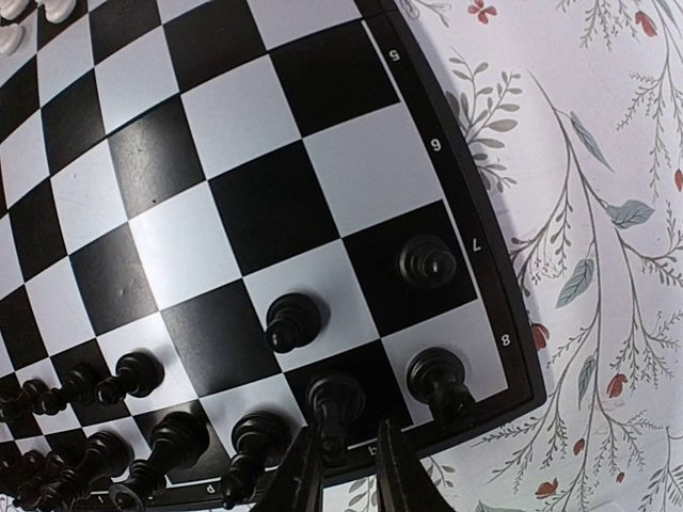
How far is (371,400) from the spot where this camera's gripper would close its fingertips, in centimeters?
1.6

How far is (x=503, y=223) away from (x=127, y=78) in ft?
0.469

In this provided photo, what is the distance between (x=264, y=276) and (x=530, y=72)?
0.123m

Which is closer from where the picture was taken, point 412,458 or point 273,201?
point 412,458

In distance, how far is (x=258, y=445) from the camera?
96 millimetres

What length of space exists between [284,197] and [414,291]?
47mm

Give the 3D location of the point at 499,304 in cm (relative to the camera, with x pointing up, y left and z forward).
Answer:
(-1.6, -4.8, 10.3)

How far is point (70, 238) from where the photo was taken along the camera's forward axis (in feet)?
0.350

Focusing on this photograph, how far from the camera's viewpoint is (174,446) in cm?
9.9

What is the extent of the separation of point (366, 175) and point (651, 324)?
0.140 m

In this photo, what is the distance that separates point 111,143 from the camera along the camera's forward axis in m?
0.105

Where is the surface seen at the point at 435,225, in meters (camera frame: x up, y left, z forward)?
(0.008, -0.027, 0.104)

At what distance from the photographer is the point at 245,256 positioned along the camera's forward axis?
105mm

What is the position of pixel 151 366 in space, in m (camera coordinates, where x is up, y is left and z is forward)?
(-0.038, 0.064, 0.106)

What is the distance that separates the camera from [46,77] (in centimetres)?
10.4

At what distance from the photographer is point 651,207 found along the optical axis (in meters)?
0.116

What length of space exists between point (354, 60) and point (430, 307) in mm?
79

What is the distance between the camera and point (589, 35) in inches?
4.46

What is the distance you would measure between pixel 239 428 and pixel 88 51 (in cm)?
15.0

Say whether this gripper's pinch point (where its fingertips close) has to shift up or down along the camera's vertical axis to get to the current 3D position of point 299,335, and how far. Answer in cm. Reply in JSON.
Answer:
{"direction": "up", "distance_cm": 3.0}

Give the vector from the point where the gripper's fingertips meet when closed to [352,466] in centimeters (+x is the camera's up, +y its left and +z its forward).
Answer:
(-1.9, -0.2, 1.4)

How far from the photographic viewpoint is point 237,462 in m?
0.085

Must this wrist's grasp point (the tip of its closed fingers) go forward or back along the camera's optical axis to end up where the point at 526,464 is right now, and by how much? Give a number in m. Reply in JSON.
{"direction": "forward", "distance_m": 0.029}

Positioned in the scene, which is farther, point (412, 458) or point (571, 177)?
point (571, 177)

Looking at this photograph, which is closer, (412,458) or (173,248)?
(412,458)
